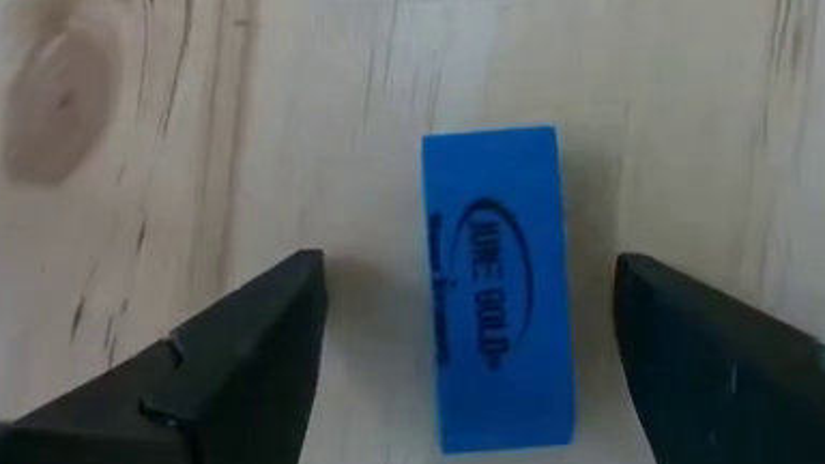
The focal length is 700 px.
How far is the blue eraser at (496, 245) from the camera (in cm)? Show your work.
Physical size ≈ 4.2 cm
Endpoints: (489, 132), (509, 447)
Size in the image = √((509 − 489)² + (447 − 132)²) = 316 px
Depth = focal length × physical size ÷ size in the image = 700 × 4.2 ÷ 316 = 9.3 cm
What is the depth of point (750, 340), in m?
0.076
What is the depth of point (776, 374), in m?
0.069
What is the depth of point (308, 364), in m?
0.094
